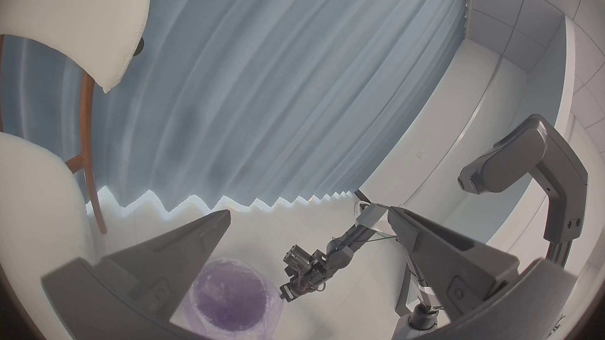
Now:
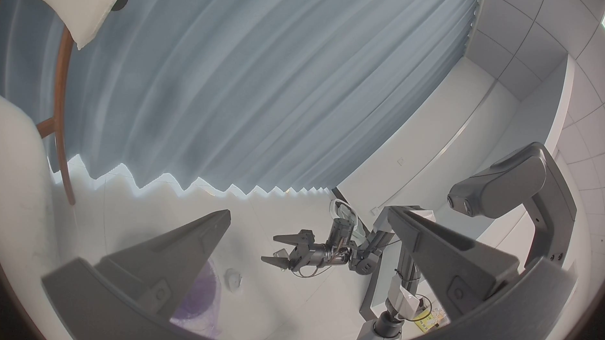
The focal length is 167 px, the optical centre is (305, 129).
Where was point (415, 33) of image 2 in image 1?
[411, 25]
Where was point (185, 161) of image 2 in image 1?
[209, 181]
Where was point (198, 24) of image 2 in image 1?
[206, 54]
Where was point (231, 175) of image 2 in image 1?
[254, 189]
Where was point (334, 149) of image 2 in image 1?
[351, 152]
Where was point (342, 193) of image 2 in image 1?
[365, 194]
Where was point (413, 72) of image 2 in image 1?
[417, 64]
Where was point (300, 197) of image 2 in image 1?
[324, 204]
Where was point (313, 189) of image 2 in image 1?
[335, 194]
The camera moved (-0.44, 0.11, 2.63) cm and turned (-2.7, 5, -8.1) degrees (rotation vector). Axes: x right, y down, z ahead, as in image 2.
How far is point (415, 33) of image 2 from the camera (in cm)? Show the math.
Same point in image 1: (411, 25)
Lens distortion: too large to triangulate
Estimated depth: about 77.6 cm
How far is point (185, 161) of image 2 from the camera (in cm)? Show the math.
Same point in image 1: (209, 181)
Lens distortion: too large to triangulate
Estimated depth: about 63.1 cm
